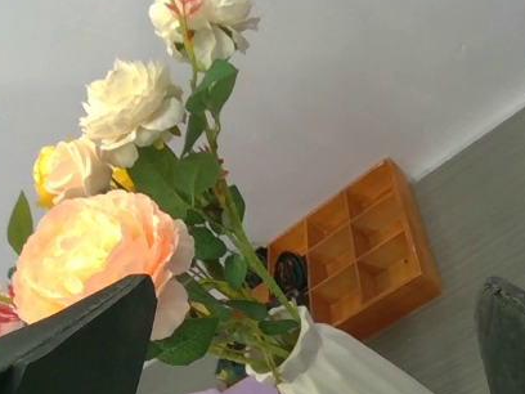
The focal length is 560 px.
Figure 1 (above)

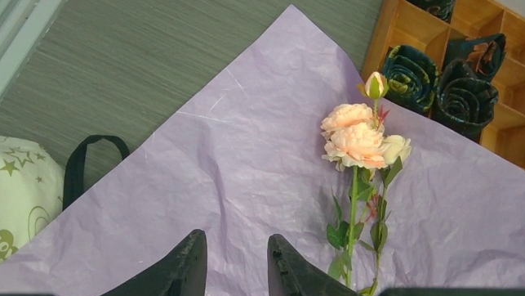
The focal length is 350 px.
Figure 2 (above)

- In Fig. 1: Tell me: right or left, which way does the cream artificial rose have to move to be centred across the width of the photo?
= right
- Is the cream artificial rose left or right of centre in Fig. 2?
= right
